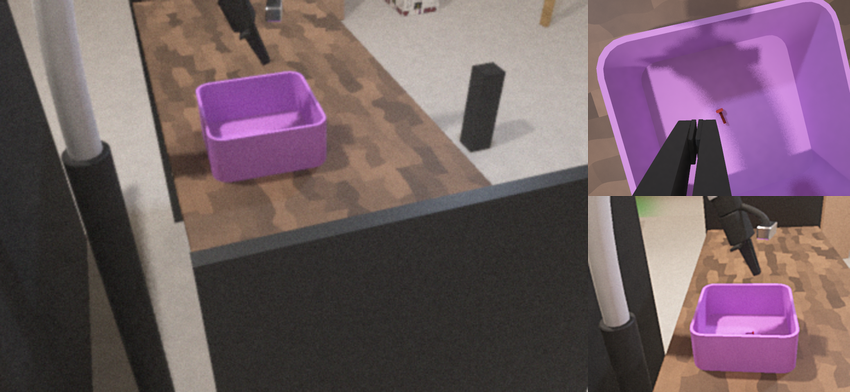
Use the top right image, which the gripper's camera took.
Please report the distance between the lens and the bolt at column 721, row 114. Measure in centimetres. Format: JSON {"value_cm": 22.5}
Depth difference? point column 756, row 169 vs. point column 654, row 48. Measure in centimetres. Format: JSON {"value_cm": 7.0}
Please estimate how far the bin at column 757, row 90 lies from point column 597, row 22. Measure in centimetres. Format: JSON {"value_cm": 22.3}
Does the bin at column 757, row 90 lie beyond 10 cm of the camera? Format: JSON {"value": true}
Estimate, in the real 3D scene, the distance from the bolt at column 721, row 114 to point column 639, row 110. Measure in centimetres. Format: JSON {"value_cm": 9.8}
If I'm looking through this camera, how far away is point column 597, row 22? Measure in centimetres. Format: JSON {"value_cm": 21.7}
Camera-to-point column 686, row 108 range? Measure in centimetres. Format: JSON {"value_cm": 22.7}
